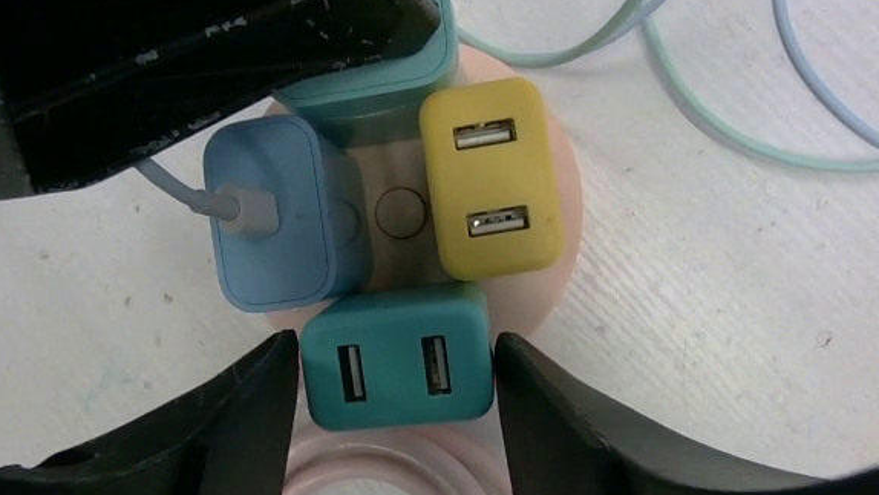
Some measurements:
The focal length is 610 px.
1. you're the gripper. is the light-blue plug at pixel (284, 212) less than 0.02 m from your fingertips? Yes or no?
no
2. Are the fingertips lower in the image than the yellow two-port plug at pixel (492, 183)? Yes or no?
yes
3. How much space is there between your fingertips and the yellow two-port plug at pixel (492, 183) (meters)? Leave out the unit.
0.049
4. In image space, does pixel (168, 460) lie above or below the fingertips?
below
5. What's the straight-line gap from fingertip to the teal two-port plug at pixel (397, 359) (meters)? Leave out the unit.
0.023
